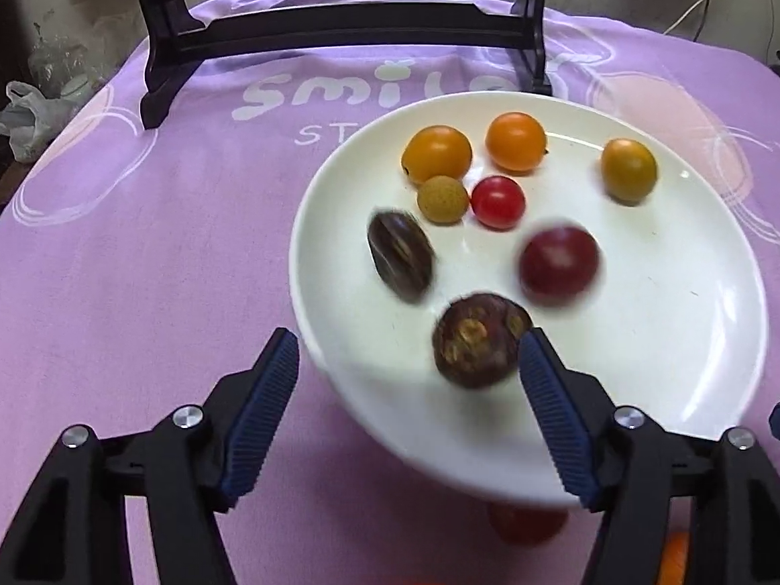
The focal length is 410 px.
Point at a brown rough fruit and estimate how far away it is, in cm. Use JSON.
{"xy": [478, 342], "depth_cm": 16.0}
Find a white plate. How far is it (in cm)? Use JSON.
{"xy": [703, 355], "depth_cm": 17.0}
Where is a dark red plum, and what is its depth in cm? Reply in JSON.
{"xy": [559, 265], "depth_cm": 17.4}
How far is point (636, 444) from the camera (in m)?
0.064
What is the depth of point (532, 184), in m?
0.253
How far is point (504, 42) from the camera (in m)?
0.330
